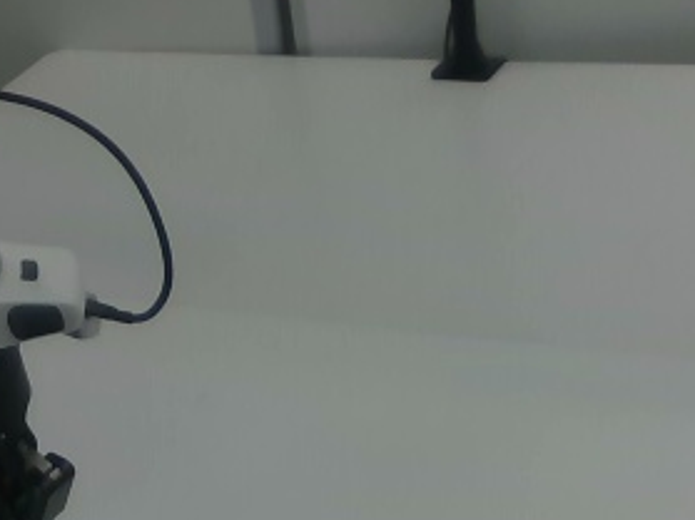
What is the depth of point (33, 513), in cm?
96.7
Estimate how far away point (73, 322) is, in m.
0.890
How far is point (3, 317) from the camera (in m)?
0.879
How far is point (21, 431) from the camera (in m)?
0.944
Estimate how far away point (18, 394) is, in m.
0.935
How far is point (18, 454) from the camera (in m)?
0.942
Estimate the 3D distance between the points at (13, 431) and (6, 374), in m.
0.039
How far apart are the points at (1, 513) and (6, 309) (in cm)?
19.9
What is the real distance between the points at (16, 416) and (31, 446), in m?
0.023
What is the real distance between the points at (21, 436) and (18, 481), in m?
0.045
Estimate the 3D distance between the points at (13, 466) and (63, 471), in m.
0.033
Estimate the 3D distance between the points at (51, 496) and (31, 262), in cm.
15.2
